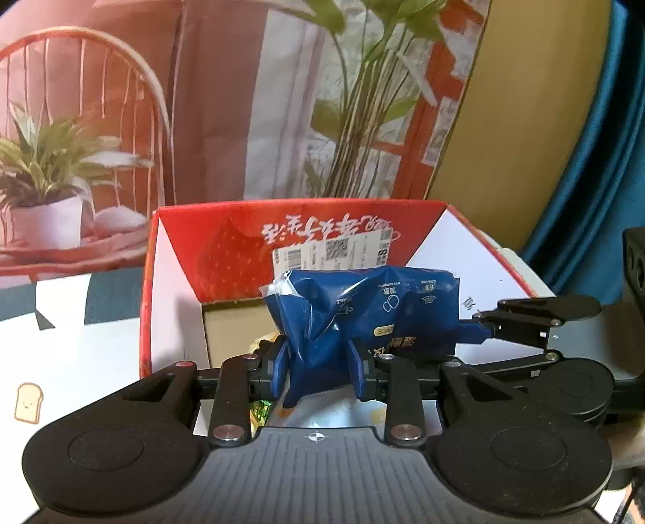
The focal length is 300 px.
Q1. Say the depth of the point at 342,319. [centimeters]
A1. 14.3

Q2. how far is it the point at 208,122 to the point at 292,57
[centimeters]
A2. 14.4

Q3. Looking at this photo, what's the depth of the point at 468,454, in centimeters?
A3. 4.8

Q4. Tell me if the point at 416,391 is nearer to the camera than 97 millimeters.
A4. yes

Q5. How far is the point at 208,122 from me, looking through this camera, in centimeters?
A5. 35.2

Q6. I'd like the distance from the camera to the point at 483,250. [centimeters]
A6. 27.7

